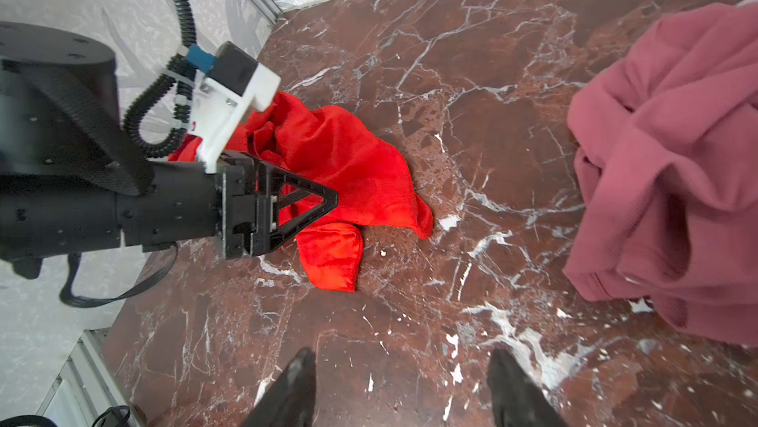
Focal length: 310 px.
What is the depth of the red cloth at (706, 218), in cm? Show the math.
True span ≈ 20.4 cm
Edge pixels: (706, 7), (706, 336)
Span in pixels = 336 − 7 = 329 px
Distance from the camera = focal length × true span / span in pixels = 310 × 20.4 / 329 = 19.2 cm
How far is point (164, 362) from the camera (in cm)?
43.3
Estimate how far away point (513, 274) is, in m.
0.26
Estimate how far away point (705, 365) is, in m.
0.19
